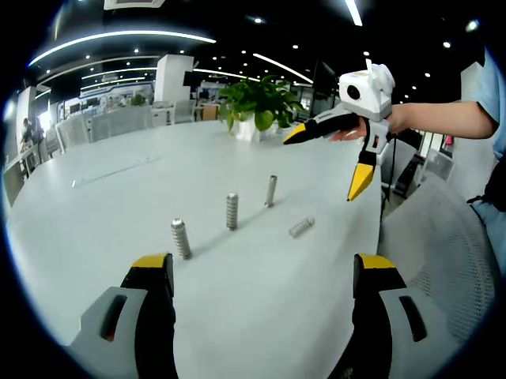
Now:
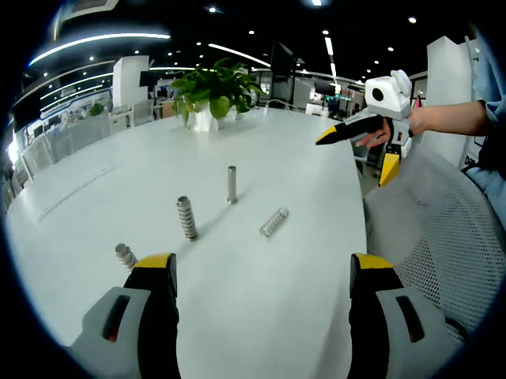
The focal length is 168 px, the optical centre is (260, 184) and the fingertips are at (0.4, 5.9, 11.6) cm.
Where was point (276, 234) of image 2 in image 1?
[302, 237]
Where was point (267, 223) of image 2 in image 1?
[296, 227]
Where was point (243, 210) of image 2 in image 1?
[277, 214]
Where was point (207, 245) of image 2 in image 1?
[241, 238]
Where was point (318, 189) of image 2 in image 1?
[343, 206]
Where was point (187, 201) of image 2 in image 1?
[236, 197]
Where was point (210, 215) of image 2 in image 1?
[247, 214]
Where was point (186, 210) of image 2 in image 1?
[234, 204]
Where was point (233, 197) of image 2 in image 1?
[270, 202]
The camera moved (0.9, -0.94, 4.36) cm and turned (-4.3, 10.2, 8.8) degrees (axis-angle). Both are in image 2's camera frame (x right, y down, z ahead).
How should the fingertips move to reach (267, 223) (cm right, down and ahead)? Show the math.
In image 1: (296, 227)
Lens distortion: too large to triangulate
Estimated depth ≈ 20.9 cm
Right of the camera ≈ 1.0 cm
Down from the camera ≈ 5.1 cm
From the fingertips = (right, down, depth) - fingertips = (1.0, 5.1, 20.9) - (0.4, 5.9, 11.6) = (0.6, -0.8, 9.3) cm
Between the fingers? no
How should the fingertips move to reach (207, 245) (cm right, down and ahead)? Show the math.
In image 1: (241, 238)
Lens distortion: too large to triangulate
Estimated depth ≈ 18.0 cm
Right of the camera ≈ -6.1 cm
Down from the camera ≈ 7.2 cm
From the fingertips = (right, down, depth) - fingertips = (-6.1, 7.2, 18.0) - (0.4, 5.9, 11.6) = (-6.5, 1.3, 6.4) cm
Between the fingers? no
